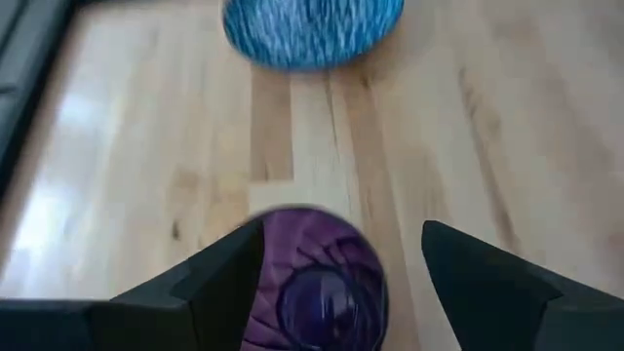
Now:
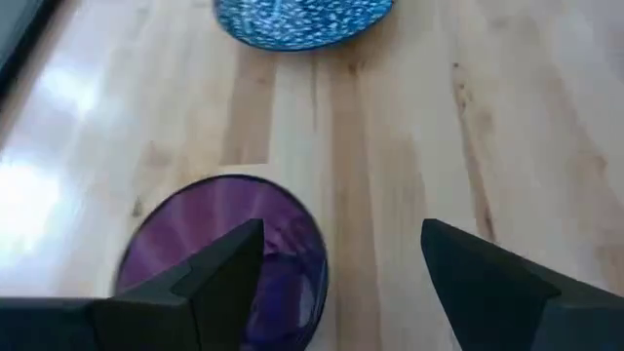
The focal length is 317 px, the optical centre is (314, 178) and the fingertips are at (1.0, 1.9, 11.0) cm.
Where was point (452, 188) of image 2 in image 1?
[471, 194]
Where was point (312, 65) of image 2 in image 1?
[325, 81]
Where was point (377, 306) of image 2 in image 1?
[411, 307]
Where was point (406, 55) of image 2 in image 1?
[413, 66]
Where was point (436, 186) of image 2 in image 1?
[455, 192]
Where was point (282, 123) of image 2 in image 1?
[303, 139]
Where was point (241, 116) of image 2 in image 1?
[262, 135]
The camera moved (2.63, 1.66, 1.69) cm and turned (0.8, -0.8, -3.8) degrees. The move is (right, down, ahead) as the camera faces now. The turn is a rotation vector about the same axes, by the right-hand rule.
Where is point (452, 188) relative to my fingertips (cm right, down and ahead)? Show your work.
Match in image 1: (471, 194)
Lens distortion: small
Corrected for the turn = (471, 194) rotated by (-0.8, 0.8, 3.8) degrees = (475, 209)
Shift in x = 475 − 452 = 23 px
Pixels from centre = 475 − 314 = 161 px
Depth = (focal length × move right − pixels from centre × move ahead) ÷ shift = (317 × 2.63 − 161 × 1.69) ÷ 23 = (833.71 − 272.09) ÷ 23 = 561.62 ÷ 23 = 24.4 cm
Right of the camera = (x − centre x) × depth ÷ focal length = (452 − 314) × 24.4 ÷ 317 = 10.6 cm
Down from the camera = (y − centre y) × depth ÷ focal length = (188 − 178) × 24.4 ÷ 317 = 0.8 cm
Offset = (right, down, depth) − fingertips = (10.6, 0.8, 24.4) − (1.0, 1.9, 11.0) = (9.6, -1.1, 13.4) cm
Between the fingers? no
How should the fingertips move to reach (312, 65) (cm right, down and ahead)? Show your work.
Match in image 1: (325, 81)
Lens distortion: small
Corrected for the turn = (325, 81) rotated by (-0.8, 0.8, 3.8) degrees = (336, 87)
Shift in x = 336 − 312 = 24 px
Pixels from centre = 336 − 314 = 22 px
Depth = (focal length × move right − pixels from centre × move ahead) ÷ shift = (317 × 2.63 − 22 × 1.69) ÷ 24 = (833.71 − 37.18) ÷ 24 = 796.53 ÷ 24 = 33.2 cm
Right of the camera = (x − centre x) × depth ÷ focal length = (312 − 314) × 33.2 ÷ 317 = -0.2 cm
Down from the camera = (y − centre y) × depth ÷ focal length = (65 − 178) × 33.2 ÷ 317 = -11.8 cm
Offset = (right, down, depth) − fingertips = (-0.2, -11.8, 33.2) − (1.0, 1.9, 11.0) = (-1.2, -13.7, 22.2) cm
Between the fingers? no
